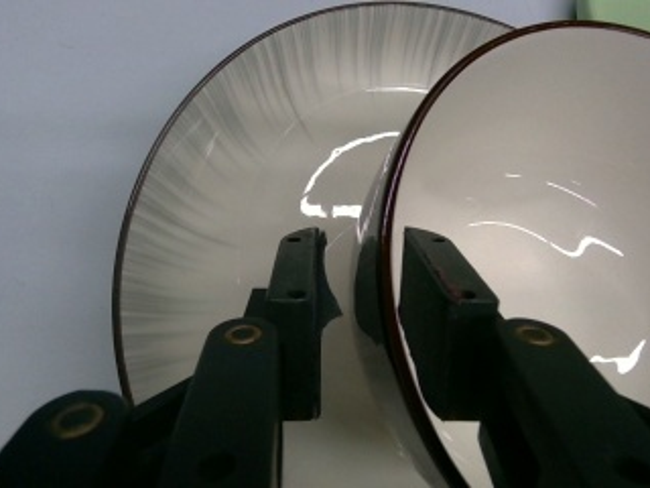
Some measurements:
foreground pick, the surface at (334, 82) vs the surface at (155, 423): The surface at (155, 423).
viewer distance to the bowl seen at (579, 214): 0.143 m.
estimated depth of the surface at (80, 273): 0.129 m.
